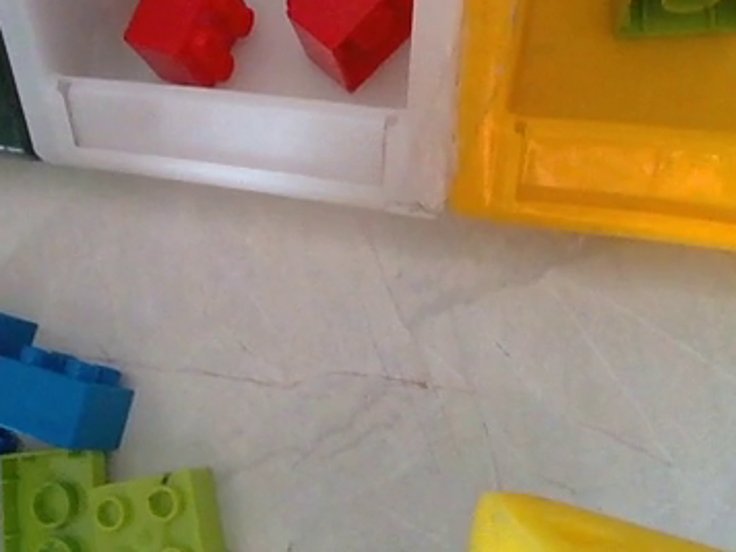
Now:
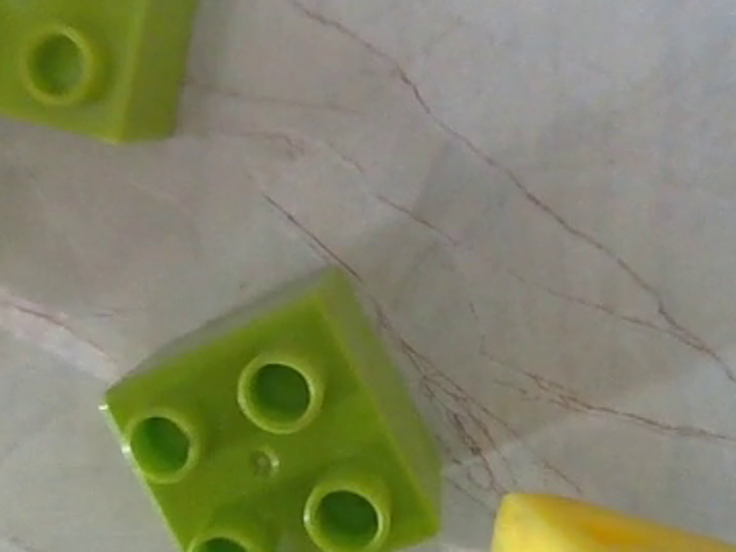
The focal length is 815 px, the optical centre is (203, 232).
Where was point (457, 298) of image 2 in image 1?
out of view
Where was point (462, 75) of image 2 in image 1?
out of view
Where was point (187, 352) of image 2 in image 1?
out of view
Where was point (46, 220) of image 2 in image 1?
out of view
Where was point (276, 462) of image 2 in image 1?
out of view
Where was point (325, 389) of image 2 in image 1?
out of view
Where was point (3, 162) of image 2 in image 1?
out of view
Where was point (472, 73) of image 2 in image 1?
out of view
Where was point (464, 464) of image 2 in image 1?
out of view
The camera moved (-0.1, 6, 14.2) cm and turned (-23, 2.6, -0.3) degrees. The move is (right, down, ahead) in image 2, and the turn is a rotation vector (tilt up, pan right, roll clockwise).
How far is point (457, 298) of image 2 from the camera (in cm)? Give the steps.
Match in image 1: out of view, so can't triangulate
Depth by eye ~ 10.6 cm
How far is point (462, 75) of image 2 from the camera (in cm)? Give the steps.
Match in image 1: out of view, so can't triangulate
Depth by eye ~ 10.2 cm
